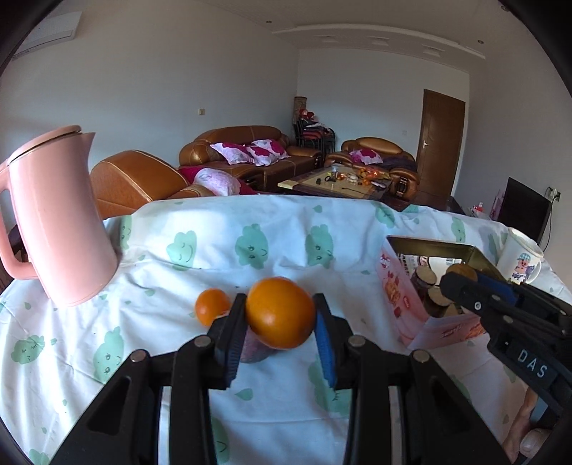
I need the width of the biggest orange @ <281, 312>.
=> I'd estimate 3.6 cm.
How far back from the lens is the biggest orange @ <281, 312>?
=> The biggest orange @ <281, 312> sits about 9.6 cm away.
